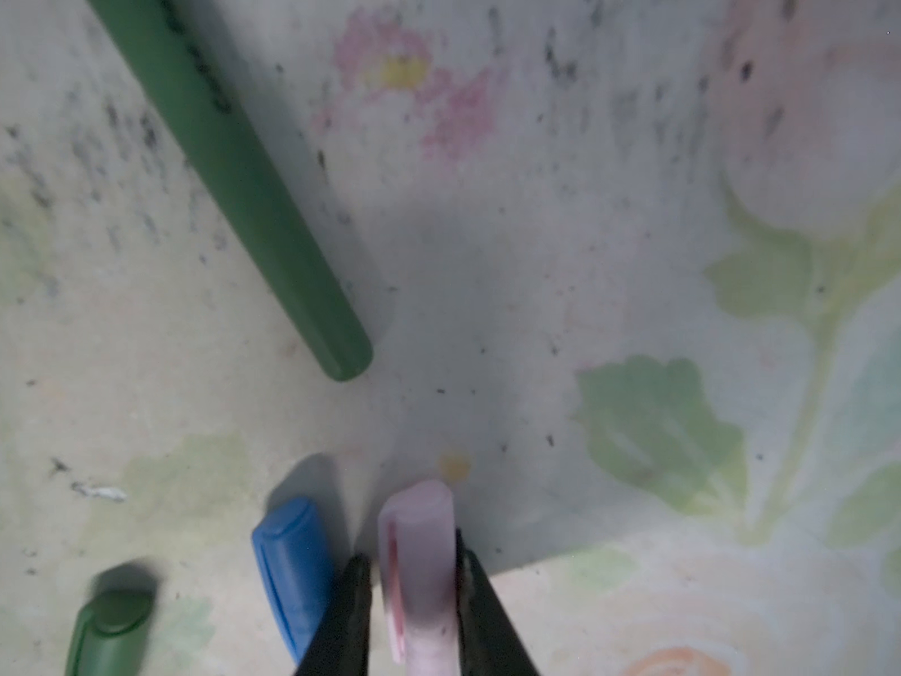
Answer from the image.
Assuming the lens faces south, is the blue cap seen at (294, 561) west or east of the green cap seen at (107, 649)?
west
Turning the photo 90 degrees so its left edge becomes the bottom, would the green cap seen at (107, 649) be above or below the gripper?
below
